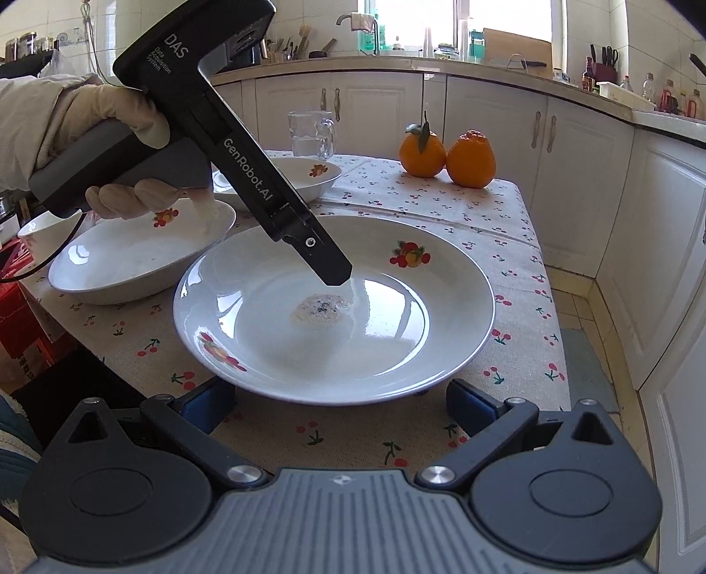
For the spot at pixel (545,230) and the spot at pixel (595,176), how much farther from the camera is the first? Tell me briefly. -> Depth difference is 216 mm.
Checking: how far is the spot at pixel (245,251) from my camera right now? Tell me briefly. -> Its depth is about 221 mm.
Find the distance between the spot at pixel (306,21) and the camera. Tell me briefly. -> It's 1328 mm away.
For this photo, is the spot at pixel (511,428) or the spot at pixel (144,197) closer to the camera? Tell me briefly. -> The spot at pixel (511,428) is closer.
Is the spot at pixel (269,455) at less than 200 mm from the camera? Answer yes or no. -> yes
